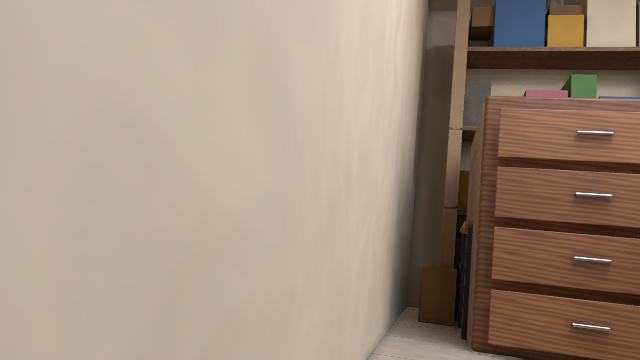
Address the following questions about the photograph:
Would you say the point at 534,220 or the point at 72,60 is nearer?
the point at 72,60

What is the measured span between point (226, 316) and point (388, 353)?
1.72 meters

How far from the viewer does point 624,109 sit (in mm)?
2482

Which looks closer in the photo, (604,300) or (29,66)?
(29,66)

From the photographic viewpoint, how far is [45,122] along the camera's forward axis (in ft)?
1.05

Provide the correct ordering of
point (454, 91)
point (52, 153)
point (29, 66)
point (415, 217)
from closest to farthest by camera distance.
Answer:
point (29, 66)
point (52, 153)
point (454, 91)
point (415, 217)

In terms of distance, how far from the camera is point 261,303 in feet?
2.43

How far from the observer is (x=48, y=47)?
31.7cm

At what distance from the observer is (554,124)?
2471mm

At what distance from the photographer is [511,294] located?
2382 millimetres

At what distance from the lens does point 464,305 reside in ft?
9.42

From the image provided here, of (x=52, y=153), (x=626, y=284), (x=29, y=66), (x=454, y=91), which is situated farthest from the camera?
(x=454, y=91)

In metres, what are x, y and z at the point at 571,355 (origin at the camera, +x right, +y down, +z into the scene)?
(1.210, 0.844, 2.349)

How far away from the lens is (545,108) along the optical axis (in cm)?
257.1

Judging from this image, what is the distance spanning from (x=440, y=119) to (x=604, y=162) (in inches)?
96.70

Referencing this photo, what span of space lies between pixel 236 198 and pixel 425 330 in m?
2.73

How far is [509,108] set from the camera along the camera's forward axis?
2613 millimetres

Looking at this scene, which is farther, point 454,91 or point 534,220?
point 454,91

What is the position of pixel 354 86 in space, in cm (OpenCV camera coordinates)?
(9.6, -26.0, 135.8)

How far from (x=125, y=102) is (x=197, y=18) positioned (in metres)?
0.15

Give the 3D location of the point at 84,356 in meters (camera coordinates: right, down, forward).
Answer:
(-0.178, 0.134, 0.370)

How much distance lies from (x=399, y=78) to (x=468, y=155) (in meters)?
1.83

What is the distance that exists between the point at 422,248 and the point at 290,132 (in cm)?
405.8
